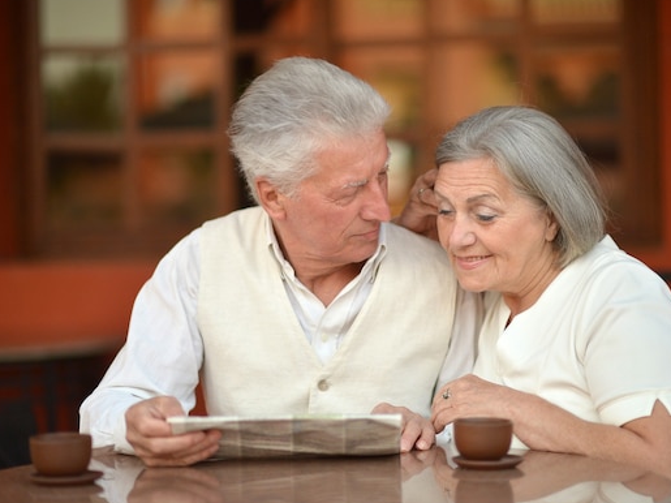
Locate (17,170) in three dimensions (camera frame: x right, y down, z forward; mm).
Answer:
(-1254, -321, 8331)

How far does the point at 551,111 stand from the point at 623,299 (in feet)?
14.0

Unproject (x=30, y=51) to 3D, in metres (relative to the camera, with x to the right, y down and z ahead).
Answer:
(-1.20, -0.79, 8.32)

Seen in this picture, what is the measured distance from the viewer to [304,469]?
3.65m

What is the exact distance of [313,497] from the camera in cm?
327

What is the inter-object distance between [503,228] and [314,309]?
1.83 feet

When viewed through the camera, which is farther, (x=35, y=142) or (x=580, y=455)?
(x=35, y=142)

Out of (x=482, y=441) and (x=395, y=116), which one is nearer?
(x=482, y=441)

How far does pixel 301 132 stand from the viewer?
4341mm

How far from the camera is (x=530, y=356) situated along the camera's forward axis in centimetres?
409

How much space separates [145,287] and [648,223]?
3.80 m

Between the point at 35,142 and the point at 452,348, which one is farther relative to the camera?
the point at 35,142

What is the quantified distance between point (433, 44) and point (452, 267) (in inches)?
148

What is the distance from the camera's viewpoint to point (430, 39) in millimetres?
8136

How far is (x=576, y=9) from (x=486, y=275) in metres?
4.05

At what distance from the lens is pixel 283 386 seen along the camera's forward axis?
173 inches

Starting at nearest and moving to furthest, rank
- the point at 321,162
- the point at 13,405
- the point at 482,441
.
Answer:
the point at 482,441
the point at 321,162
the point at 13,405

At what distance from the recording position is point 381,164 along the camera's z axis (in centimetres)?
438

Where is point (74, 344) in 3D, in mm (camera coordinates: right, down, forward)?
(-936, 335, 7585)

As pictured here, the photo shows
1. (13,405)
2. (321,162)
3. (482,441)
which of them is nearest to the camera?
(482,441)

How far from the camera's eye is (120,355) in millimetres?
4398

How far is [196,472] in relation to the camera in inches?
145

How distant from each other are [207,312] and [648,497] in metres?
1.52
